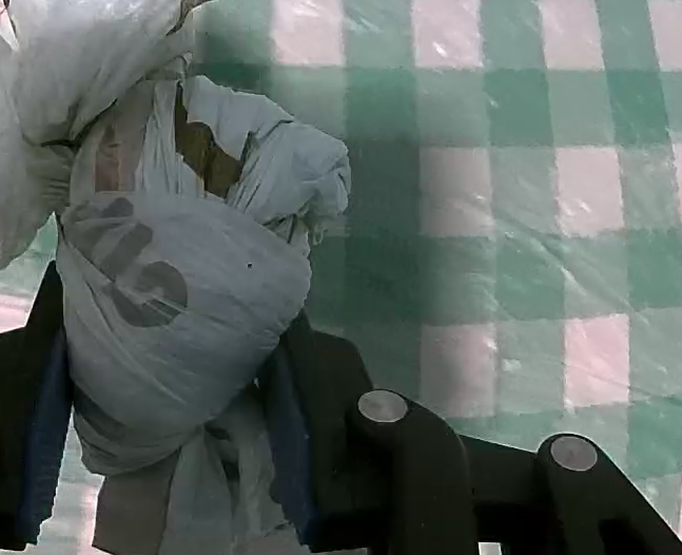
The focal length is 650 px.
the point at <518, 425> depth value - 0.246 m.
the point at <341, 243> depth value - 0.251 m.
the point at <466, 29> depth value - 0.261 m.
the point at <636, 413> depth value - 0.249 m.
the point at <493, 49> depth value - 0.262 m.
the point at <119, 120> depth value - 0.101 m.
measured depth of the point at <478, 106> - 0.260 m.
